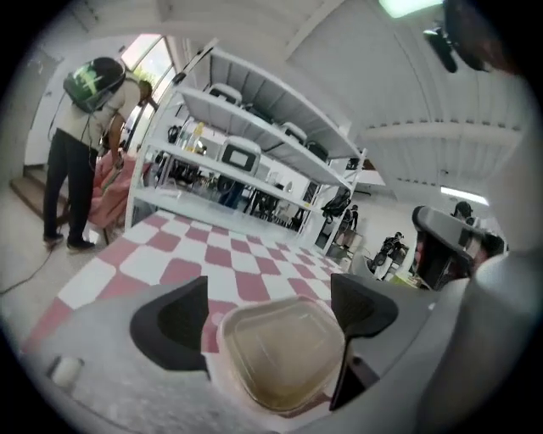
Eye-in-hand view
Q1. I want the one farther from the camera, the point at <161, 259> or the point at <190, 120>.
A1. point at <190, 120>

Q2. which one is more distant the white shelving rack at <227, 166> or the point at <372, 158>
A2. point at <372, 158>

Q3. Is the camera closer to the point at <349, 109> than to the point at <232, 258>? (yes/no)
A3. No

